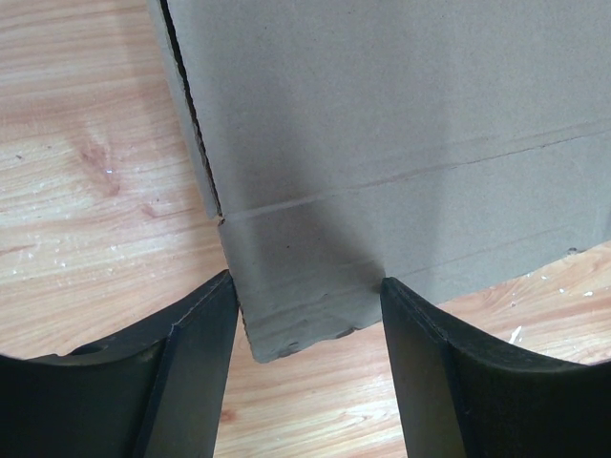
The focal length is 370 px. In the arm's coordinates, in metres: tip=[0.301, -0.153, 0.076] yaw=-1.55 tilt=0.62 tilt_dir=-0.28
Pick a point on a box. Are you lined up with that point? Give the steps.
Box: pixel (421, 142)
Going straight down, the gripper lands at: (309, 278)
Offset right in the image: about 0.043 m
Offset up in the image: about 0.053 m
Image right, in the arm's axes = (cos(yaw), sin(yaw)) = (cos(-1.55), sin(-1.55)) = (0.021, -1.000)
Image up, in the arm's axes = (-sin(yaw), cos(yaw)) = (1.000, 0.021)
Move = offset right * image right + offset up * image up = 0.043 * (0.021, -1.000) + 0.053 * (1.000, 0.021) = (0.054, -0.042) m
Target = tip + move = (0.301, -0.153) + (0.054, -0.042) = (0.355, -0.195) m
Length of the move = sqrt(0.054^2 + (-0.042)^2) = 0.068 m
Lined up (within 0.02 m)? 0.068 >= 0.02, so no
